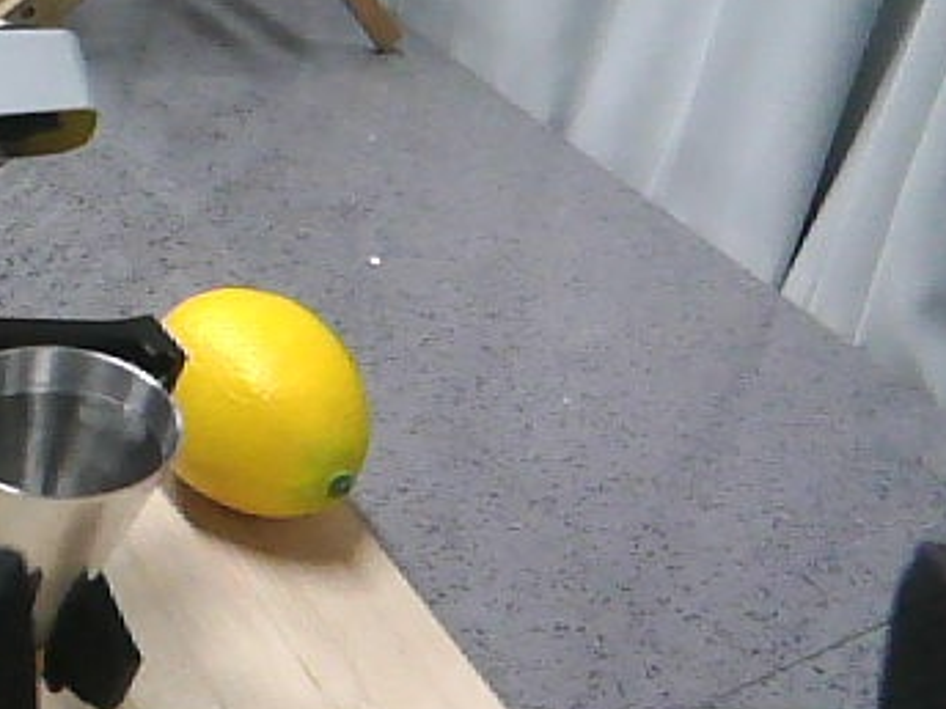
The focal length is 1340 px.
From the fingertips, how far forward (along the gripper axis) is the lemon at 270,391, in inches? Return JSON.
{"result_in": 10.5}
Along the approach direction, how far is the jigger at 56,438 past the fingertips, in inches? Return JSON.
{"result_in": 5.7}
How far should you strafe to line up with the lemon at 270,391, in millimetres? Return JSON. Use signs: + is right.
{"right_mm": -61}
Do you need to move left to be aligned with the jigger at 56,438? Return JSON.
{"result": true}
